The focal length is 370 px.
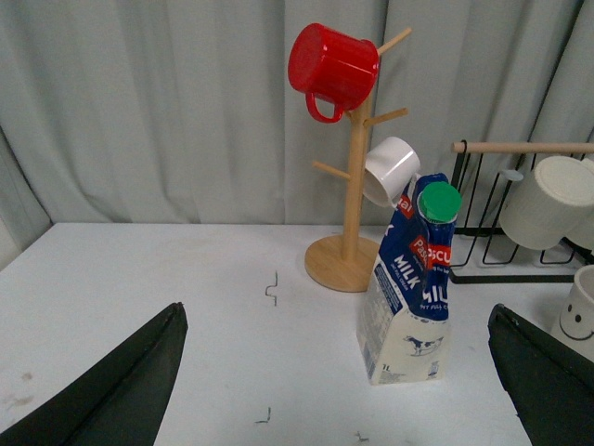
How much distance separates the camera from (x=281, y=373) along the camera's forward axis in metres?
0.385

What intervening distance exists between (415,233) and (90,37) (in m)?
0.447

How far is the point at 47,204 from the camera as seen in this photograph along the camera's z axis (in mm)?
621

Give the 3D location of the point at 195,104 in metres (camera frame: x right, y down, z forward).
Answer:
(-0.137, -0.167, 0.497)

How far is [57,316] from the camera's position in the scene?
1.498 feet

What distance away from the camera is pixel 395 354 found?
343 millimetres

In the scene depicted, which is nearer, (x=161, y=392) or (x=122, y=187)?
(x=161, y=392)

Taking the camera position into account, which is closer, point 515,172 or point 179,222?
point 515,172

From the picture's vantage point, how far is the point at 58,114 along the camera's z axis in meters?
0.522

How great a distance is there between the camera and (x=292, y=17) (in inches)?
17.22

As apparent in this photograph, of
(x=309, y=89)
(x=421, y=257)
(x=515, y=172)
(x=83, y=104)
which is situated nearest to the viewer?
(x=421, y=257)

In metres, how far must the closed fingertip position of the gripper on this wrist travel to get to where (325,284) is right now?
0.399

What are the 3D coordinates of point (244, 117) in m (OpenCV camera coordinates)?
(-0.073, -0.155, 0.516)

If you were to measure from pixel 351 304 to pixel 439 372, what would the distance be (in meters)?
0.137

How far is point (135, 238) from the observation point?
611mm

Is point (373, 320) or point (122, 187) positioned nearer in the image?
point (373, 320)

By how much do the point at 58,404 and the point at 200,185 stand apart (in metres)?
0.537

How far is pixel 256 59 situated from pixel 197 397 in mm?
401

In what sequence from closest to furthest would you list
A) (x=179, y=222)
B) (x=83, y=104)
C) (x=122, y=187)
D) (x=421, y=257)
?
(x=421, y=257), (x=83, y=104), (x=122, y=187), (x=179, y=222)

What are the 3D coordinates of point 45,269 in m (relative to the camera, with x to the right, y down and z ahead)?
(-0.369, 0.060, 0.538)

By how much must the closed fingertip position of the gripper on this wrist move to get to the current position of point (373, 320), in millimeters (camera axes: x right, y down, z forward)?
(68, 70, 268)

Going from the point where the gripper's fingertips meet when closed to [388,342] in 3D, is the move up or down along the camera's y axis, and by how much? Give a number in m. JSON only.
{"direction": "down", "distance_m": 0.082}

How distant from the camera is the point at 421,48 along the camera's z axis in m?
0.451

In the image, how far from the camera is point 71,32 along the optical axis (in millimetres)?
455

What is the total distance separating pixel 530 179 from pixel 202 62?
0.424 meters

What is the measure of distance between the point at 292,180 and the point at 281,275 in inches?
5.83

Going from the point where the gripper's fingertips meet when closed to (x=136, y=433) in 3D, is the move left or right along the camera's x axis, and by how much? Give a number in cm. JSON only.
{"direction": "left", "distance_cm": 4.2}
